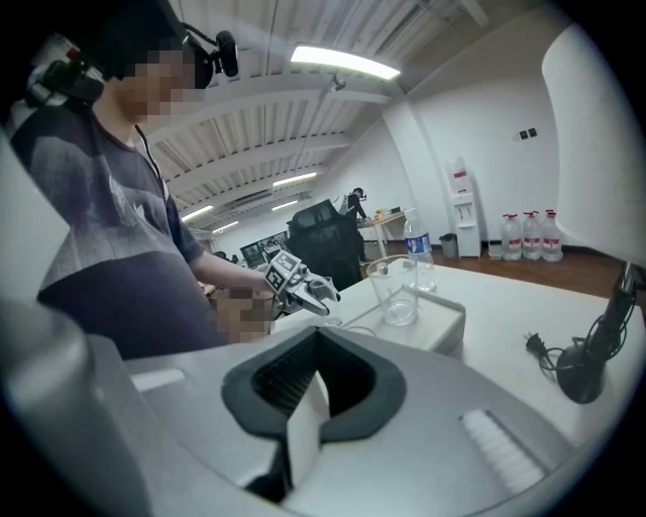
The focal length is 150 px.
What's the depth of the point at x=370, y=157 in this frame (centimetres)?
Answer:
About 282.1 cm
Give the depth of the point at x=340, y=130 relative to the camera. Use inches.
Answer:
About 115.3 in
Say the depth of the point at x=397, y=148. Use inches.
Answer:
About 82.3 in
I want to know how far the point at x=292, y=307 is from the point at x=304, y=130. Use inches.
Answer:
About 135.6 in
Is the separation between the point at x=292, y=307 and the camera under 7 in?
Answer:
No
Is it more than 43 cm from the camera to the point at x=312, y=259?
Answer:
Yes
